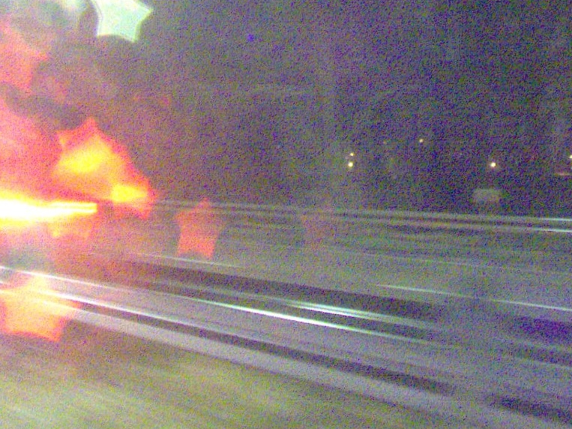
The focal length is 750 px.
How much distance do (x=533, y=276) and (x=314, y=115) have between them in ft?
52.1

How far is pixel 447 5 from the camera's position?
31.9m

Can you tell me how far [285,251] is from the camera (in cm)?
1524

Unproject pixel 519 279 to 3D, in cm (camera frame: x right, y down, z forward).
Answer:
(349, 93, 1098)

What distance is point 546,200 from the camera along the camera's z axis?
3038 cm

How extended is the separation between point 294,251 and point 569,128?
1793 cm

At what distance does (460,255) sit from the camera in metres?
13.9

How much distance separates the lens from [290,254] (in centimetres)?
1461

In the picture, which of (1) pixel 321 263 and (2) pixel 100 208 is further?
(1) pixel 321 263

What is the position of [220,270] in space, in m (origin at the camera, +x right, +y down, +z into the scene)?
(-0.97, 0.82, 11.67)

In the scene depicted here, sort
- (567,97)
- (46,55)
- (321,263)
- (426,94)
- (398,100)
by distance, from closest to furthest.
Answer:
1. (321,263)
2. (426,94)
3. (398,100)
4. (567,97)
5. (46,55)

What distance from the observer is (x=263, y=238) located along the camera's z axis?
58.2ft

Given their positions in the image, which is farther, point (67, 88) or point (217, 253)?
point (67, 88)

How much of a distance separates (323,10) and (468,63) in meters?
6.79

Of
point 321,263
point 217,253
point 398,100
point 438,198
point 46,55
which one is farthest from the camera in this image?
point 46,55

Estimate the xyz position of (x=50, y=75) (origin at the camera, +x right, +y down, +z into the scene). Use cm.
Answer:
(-1678, -979, 5488)

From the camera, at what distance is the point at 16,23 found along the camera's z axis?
212 ft

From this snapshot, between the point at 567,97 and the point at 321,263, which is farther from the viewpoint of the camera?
the point at 567,97

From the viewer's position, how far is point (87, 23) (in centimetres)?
6105

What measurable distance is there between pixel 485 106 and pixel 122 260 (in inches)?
881

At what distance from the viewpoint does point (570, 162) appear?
28965mm

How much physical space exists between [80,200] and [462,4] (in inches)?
971

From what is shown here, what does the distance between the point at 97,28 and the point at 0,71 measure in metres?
19.4
